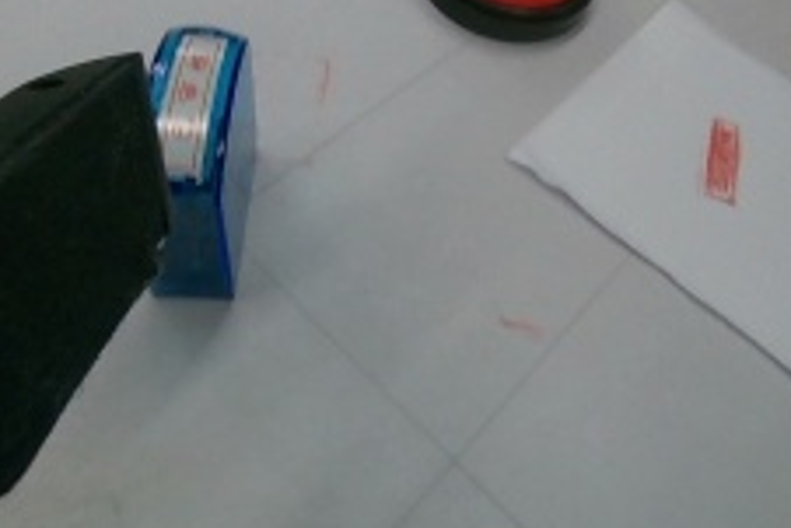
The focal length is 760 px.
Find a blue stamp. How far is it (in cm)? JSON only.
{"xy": [208, 162], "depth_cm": 16.0}
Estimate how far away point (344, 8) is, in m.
0.27
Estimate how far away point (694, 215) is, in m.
0.25
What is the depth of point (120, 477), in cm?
17.2
